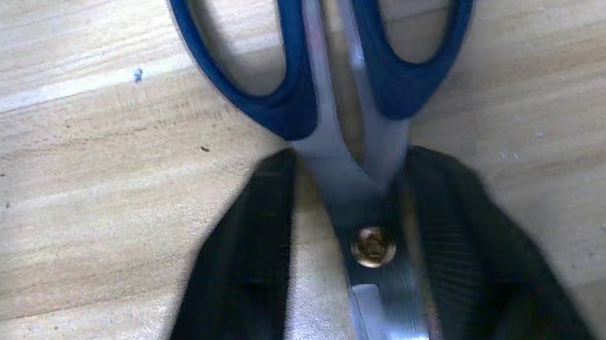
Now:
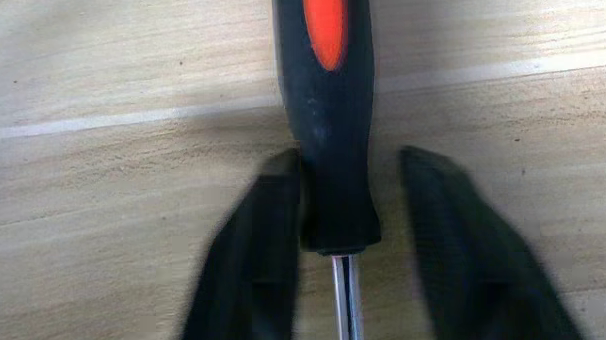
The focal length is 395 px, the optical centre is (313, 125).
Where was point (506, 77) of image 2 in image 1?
[13, 112]
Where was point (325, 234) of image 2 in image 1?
moved
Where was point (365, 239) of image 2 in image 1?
on the gripper
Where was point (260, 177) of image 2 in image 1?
on the gripper
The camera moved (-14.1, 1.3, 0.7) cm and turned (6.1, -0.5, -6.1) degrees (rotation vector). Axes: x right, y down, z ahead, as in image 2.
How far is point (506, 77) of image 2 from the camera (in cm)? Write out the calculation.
Match in image 1: (13, 112)
Lens distortion: small
Without the rotation = (13, 112) rotated by (-6.1, 0.5, 6.1) degrees = (20, 123)
Parallax in x = 20 − 506 = -486 px
Pixels from centre = 20 − 313 = -293 px
Depth = (focal length × move right − pixels from centre × move ahead) / parallax = (395 × (-14.1) − (-293) × 0.7) / (-486) = (-5569.5 − (-205.1)) / (-486) = -5364.4 / (-486) = 11.0 cm
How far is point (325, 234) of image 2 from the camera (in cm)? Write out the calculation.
Match in image 1: it moved, so can't triangulate
Depth by eye ≈ 8.8 cm
